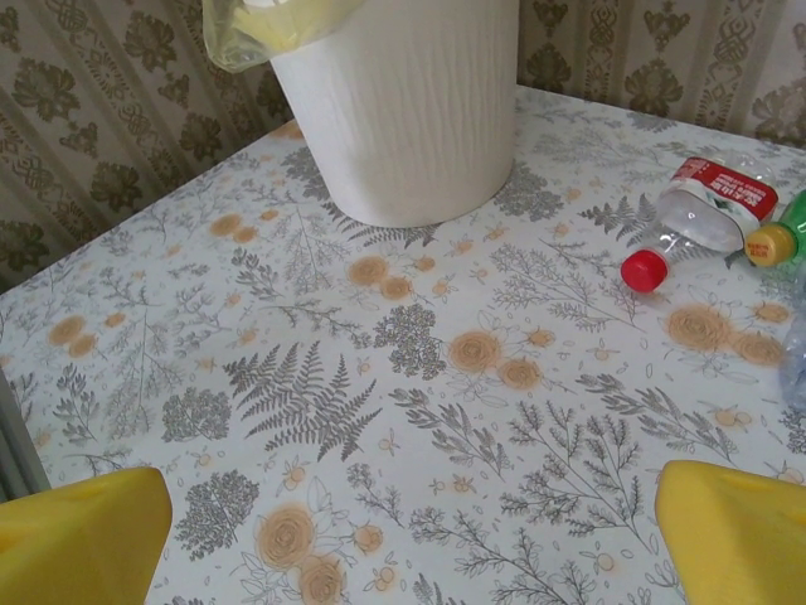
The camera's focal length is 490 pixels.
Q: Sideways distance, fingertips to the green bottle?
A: right 11.0 in
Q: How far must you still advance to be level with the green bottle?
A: ~10.9 in
